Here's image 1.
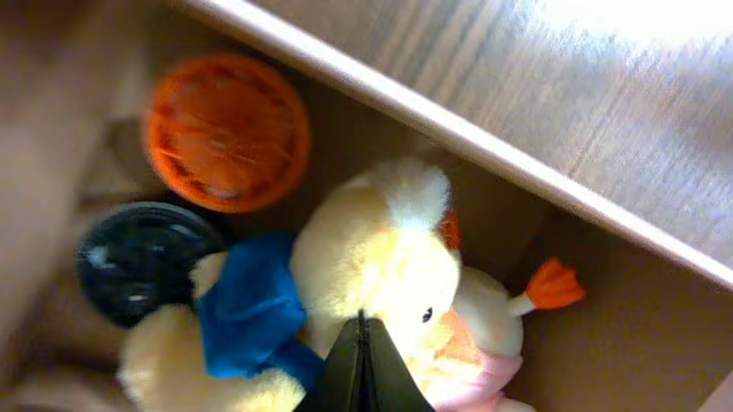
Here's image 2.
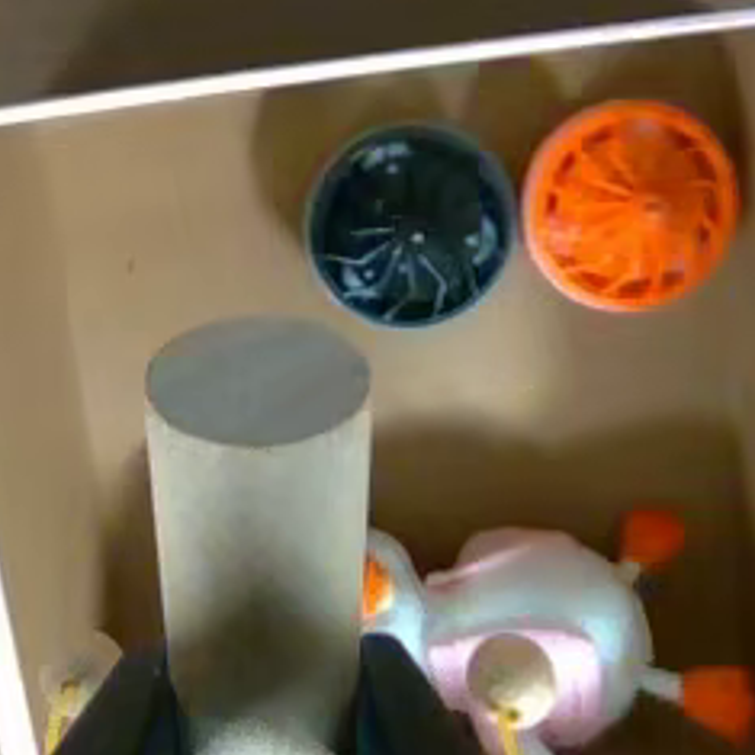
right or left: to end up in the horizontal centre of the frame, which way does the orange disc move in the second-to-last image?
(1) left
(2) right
2
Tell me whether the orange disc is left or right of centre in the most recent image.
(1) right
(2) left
1
